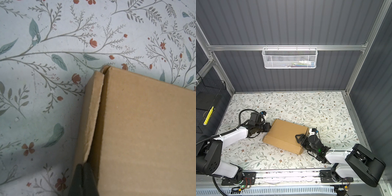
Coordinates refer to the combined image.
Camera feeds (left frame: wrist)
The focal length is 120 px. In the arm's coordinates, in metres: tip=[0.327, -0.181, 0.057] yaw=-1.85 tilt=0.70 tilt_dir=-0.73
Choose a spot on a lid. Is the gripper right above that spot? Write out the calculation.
Lid: at (173, 142)
Where the gripper would land: (66, 156)
Error right in the picture: about 0.104 m
Error up in the picture: about 0.014 m
Picture right, in the arm's axes = (cos(yaw), sin(yaw)) = (cos(-1.85), sin(-1.85)) = (-0.276, -0.961)
Picture up, in the arm's axes = (-sin(yaw), cos(yaw)) = (0.961, -0.276)
Move = error right * picture right + error up * picture up = 0.104 * (-0.276, -0.961) + 0.014 * (0.961, -0.276) = (-0.015, -0.104) m
Goal = tip + move = (0.327, -0.181) + (-0.015, -0.104) = (0.312, -0.285) m
Length of the move = sqrt((-0.015)^2 + (-0.104)^2) = 0.105 m
Lined up (within 0.02 m)? 0.105 >= 0.02, so no
